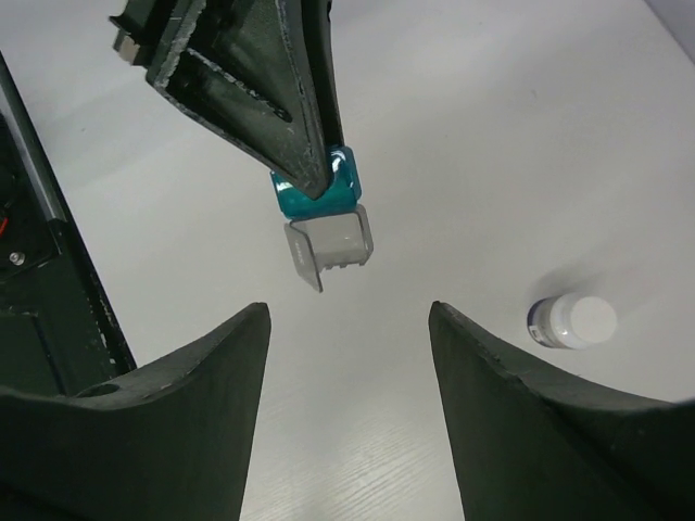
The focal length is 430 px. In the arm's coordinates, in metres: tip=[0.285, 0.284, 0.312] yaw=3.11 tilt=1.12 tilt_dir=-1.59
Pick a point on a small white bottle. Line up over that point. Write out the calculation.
Small white bottle: at (572, 320)
Where the gripper would land: (357, 345)
Error right in the picture ≈ 0.180 m
Error up in the picture ≈ 0.015 m
Picture right, in the arm's axes = (cos(yaw), sin(yaw)) = (cos(3.11), sin(3.11)) = (-1.000, 0.032)
Picture up, in the arm's axes = (-sin(yaw), cos(yaw)) = (-0.032, -1.000)
Move = error right · picture right + error up · picture up = 0.180 · (-1.000, 0.032) + 0.015 · (-0.032, -1.000) = (-0.180, -0.009) m
New position = tip + move = (0.285, 0.284) + (-0.180, -0.009) = (0.105, 0.275) m
Length of the move = √((-0.180)² + (-0.009)²) = 0.180 m
Already lined up (within 0.02 m)? 0.180 ≥ 0.02, so no
